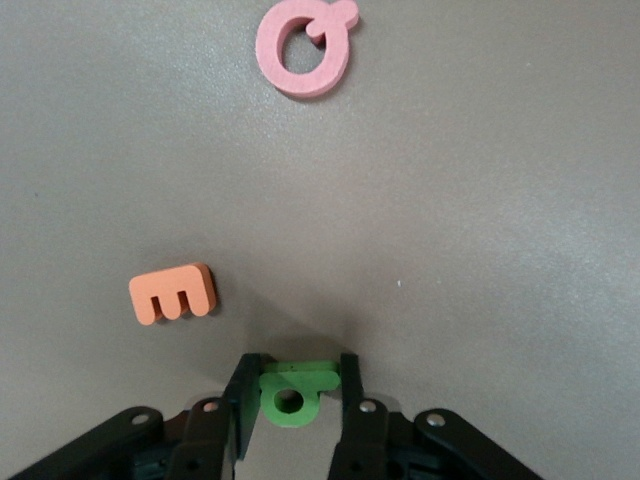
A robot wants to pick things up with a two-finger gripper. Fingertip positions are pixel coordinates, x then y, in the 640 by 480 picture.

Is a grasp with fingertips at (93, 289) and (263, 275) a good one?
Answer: Yes

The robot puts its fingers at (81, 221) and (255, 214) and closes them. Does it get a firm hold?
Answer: No

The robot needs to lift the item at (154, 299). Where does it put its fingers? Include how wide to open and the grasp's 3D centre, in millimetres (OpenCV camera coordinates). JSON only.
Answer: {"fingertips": [[164, 238], [187, 340]], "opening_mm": 43, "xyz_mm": [-60, 19, 158]}

